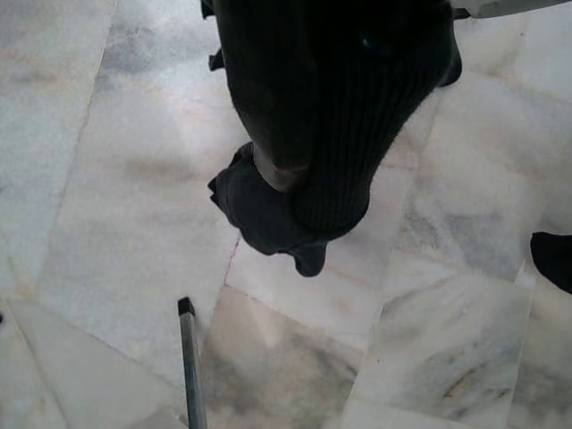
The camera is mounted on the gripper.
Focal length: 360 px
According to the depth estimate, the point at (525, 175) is 63.5 cm from the camera.
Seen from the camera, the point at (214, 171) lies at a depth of 60.5 cm.
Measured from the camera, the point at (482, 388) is 68.0 cm away.
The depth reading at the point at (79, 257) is 61.2 cm.
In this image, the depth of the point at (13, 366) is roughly 62.4 cm.
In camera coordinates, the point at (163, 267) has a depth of 62.1 cm.
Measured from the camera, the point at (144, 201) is 60.7 cm away.
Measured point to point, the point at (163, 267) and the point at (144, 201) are 12.0 cm apart.
